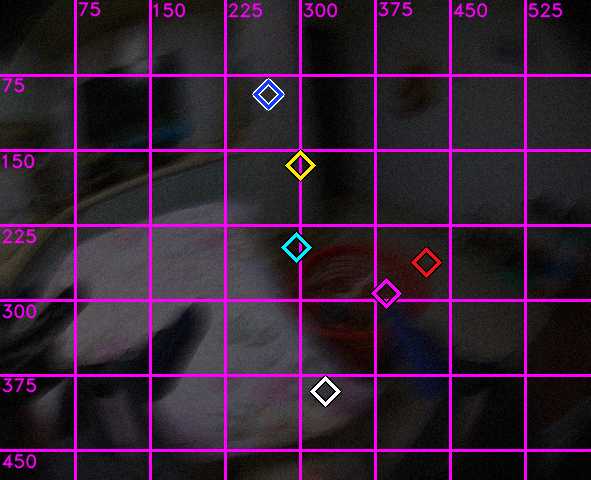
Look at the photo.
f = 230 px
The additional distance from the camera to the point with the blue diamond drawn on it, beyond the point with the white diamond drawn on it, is 79.7 cm.
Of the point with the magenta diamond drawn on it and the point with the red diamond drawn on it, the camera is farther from the point with the red diamond drawn on it.
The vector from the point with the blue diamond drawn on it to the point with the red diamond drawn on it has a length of 139.4 cm.
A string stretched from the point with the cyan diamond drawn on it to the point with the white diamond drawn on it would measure 108.6 cm.
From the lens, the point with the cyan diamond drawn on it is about 125.9 cm away.
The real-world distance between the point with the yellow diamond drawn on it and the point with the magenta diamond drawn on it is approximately 102.2 cm.
